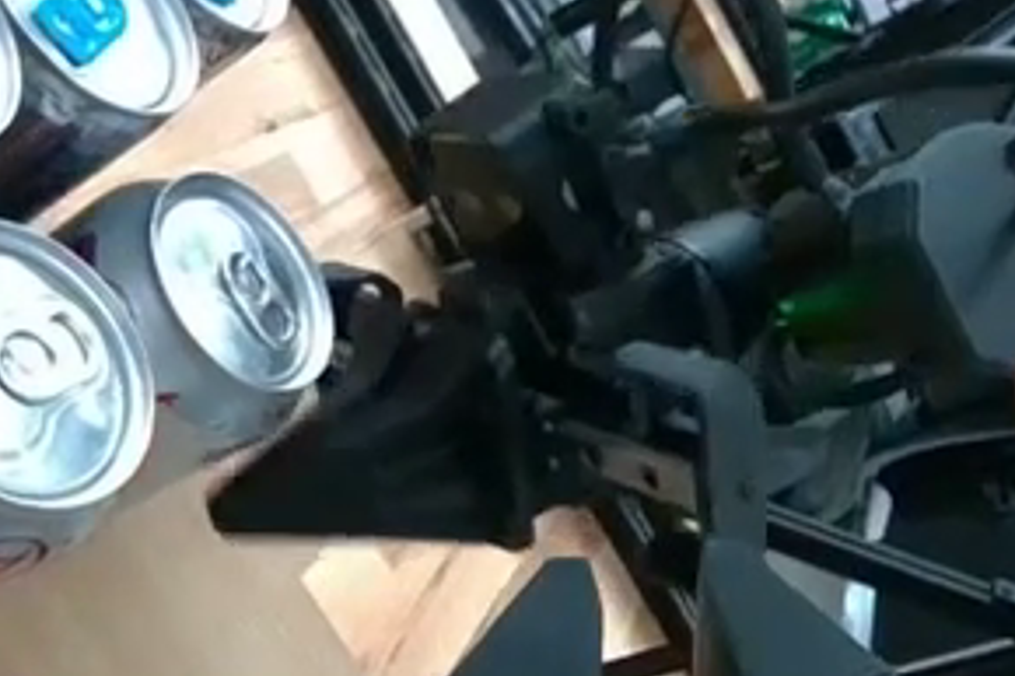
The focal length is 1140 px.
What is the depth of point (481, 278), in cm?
31.7
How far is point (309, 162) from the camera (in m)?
0.61
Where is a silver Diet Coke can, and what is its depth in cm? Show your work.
Pixel: (194, 246)
Endpoints: (172, 181), (243, 445)
Size in pixels = sqrt((243 - 172)^2 + (445 - 181)^2) = 273 px
Physical size: about 6.0 cm
Depth = focal length * physical size / size in pixels = 1140 * 6.0 / 273 = 25.1 cm
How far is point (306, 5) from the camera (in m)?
0.67
